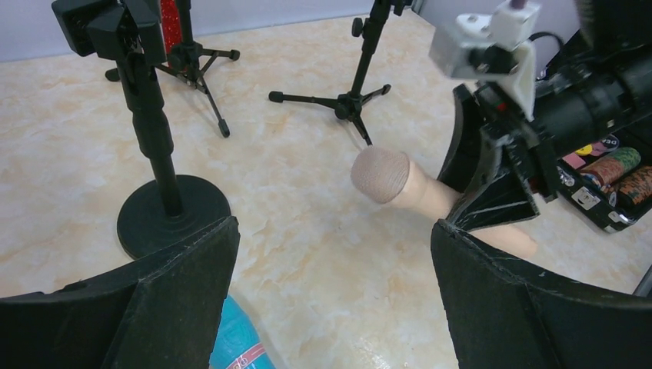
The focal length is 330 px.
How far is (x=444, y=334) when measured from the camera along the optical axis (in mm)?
336

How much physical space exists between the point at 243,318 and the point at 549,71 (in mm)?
730

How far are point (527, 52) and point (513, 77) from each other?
1.6 cm

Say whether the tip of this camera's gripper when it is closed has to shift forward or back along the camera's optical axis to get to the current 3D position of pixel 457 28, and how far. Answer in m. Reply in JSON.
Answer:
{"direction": "forward", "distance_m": 0.052}

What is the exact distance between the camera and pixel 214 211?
1.159 feet

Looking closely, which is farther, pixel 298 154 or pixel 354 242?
pixel 298 154

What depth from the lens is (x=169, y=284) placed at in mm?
89

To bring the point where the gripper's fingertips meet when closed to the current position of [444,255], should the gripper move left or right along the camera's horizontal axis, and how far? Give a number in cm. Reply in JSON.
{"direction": "right", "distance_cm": 4.4}

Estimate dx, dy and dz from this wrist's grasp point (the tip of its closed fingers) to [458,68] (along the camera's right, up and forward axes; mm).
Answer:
(77, 90, 50)

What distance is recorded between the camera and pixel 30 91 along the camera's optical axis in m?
0.426

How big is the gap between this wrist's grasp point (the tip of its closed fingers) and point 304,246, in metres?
0.224

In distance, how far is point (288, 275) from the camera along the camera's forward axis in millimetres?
341

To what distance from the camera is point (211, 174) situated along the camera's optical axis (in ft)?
1.316

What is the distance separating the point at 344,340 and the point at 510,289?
264mm

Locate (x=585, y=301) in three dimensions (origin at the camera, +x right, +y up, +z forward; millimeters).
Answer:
(46, -21, 60)

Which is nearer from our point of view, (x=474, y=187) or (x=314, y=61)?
(x=474, y=187)

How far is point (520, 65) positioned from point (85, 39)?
0.829 ft

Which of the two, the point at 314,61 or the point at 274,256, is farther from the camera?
the point at 314,61

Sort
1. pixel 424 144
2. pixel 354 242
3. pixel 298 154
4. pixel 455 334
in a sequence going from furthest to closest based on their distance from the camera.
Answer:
1. pixel 424 144
2. pixel 298 154
3. pixel 354 242
4. pixel 455 334

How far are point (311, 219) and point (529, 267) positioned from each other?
0.310m

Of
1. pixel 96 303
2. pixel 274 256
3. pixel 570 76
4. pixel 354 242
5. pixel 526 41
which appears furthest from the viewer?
pixel 354 242

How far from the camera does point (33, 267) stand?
11.68 inches

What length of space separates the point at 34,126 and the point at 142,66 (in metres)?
0.300

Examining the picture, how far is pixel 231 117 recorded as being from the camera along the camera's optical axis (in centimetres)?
47.0

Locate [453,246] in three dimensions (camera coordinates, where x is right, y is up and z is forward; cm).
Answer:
(4.4, -2.2, 11.9)

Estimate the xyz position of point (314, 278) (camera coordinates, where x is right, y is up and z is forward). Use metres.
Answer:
(-0.018, -0.098, 0.345)

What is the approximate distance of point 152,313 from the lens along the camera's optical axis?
8.1 centimetres
